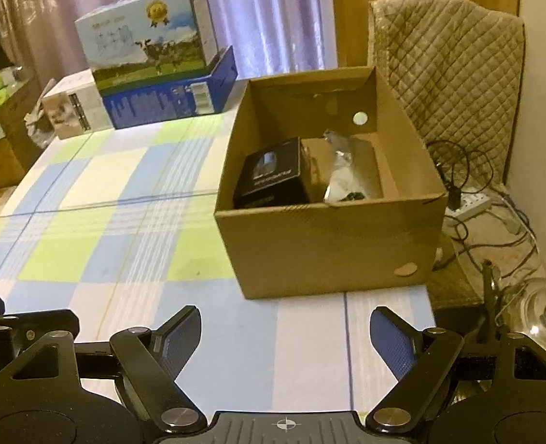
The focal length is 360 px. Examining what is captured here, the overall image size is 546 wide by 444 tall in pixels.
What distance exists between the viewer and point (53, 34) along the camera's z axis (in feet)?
5.04

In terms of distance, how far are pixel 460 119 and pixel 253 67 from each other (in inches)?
45.05

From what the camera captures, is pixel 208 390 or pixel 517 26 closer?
pixel 208 390

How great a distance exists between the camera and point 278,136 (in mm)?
636

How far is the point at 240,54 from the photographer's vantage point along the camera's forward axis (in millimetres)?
1643

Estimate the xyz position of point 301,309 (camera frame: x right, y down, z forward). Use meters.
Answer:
(0.031, 0.096, 0.391)

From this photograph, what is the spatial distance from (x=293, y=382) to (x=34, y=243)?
0.52m

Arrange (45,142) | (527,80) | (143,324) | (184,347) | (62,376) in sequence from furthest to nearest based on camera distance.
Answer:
(45,142), (527,80), (143,324), (184,347), (62,376)

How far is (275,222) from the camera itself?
32.5 centimetres

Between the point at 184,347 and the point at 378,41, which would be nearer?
the point at 184,347

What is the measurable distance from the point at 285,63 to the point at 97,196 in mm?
1317

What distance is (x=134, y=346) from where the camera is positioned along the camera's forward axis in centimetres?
8.6

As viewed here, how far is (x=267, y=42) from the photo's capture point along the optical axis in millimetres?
1577

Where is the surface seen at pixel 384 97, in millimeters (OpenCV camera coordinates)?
(169, -192, 515)

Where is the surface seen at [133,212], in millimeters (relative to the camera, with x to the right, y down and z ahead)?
(-232, -16, 571)

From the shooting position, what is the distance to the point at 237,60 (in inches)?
65.36

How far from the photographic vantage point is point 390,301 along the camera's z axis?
1.238 feet

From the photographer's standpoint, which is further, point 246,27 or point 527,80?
point 246,27

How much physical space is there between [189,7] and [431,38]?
55.4 centimetres

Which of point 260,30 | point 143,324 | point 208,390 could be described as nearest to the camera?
point 208,390

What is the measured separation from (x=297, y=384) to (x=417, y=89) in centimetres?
75.4

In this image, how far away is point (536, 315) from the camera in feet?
1.55

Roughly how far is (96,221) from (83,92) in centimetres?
39.2
